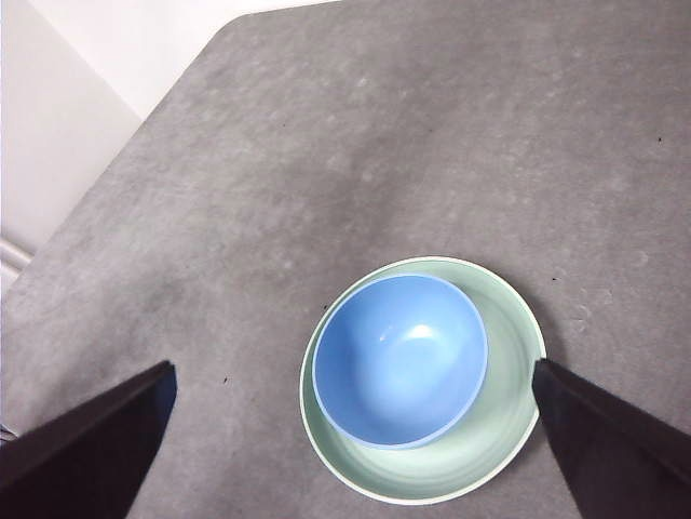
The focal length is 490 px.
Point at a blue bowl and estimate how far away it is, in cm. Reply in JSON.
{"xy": [400, 367], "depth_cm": 41.3}
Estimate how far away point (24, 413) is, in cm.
58.2
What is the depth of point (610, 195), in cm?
43.2
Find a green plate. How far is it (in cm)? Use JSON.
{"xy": [433, 473], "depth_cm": 36.0}
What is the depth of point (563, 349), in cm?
37.5
